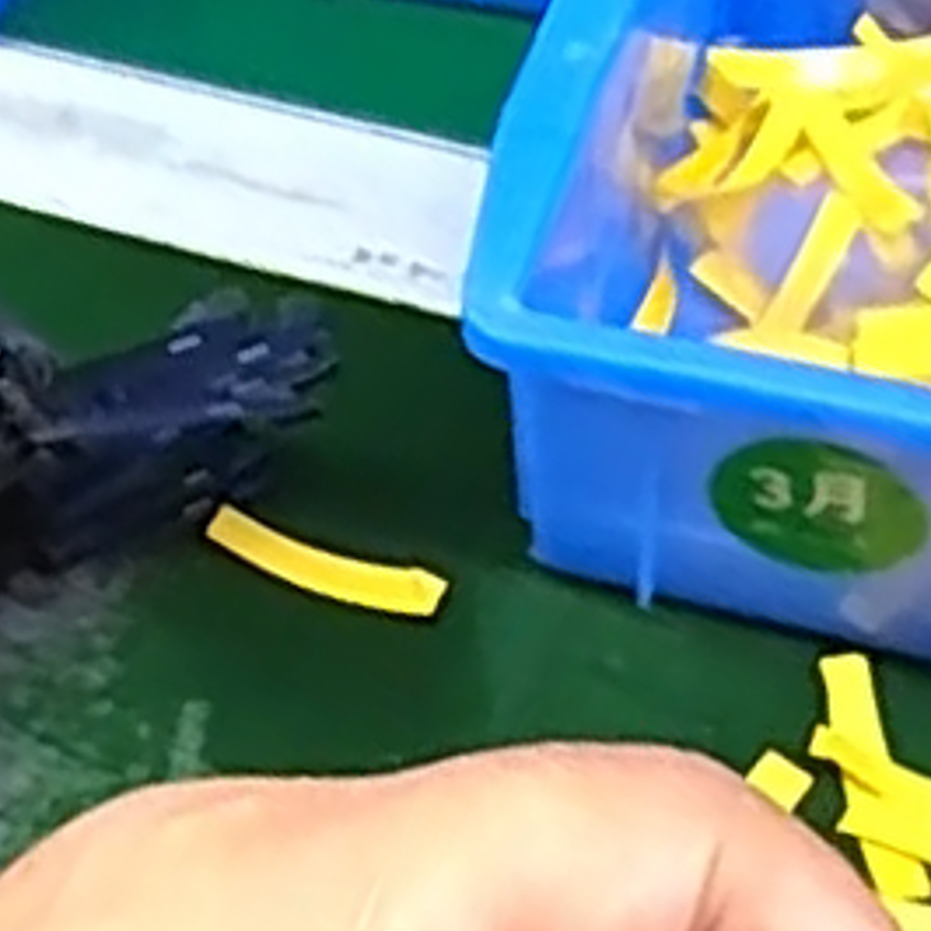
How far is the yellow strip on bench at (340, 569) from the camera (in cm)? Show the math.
Opposite edges: (204, 530), (443, 604)
True size: about 3.8 cm
Size in the image = sqrt((443 - 204)^2 + (604 - 530)^2) = 250 px
Focal length: about 2020 px
Depth = focal length * true size / size in the image = 2020 * 3.8 / 250 = 30.7 cm
